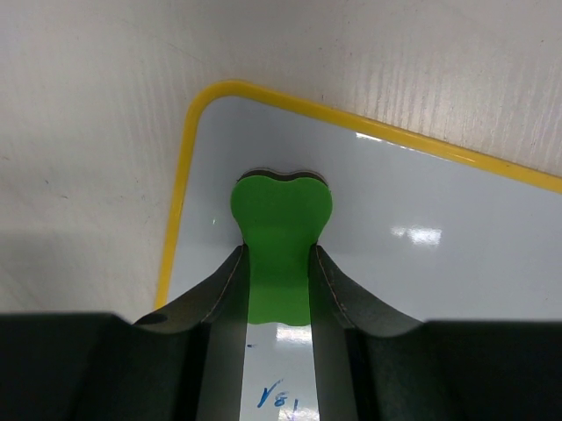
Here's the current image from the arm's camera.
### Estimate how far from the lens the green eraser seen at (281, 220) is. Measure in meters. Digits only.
0.144

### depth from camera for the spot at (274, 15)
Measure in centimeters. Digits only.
13.9

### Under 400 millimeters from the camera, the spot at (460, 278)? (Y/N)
Y

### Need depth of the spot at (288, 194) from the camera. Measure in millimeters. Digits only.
139

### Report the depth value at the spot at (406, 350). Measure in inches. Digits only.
1.6

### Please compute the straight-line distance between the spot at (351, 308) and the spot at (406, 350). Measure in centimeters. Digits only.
4.2

